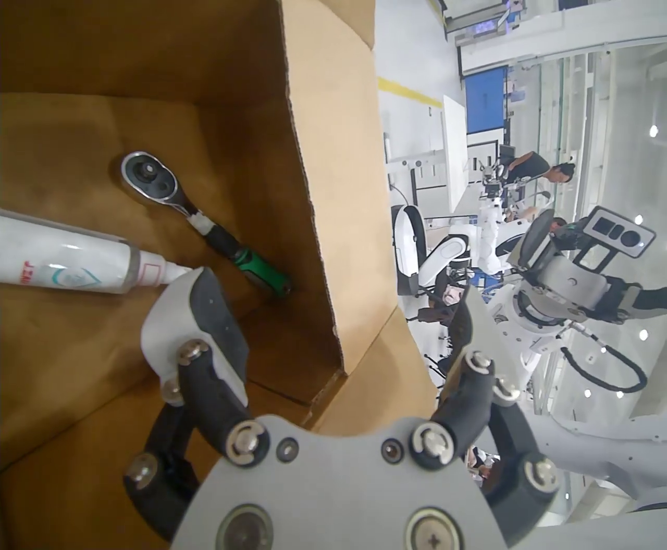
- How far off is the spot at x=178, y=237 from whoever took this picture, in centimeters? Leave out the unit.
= 21.6
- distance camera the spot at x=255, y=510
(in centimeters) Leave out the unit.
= 4.8
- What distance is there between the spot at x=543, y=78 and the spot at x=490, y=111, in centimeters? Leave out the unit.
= 113.6
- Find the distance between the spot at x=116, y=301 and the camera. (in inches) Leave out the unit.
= 7.1
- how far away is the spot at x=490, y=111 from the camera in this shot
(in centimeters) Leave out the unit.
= 503.5
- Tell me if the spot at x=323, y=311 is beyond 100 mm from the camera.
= yes
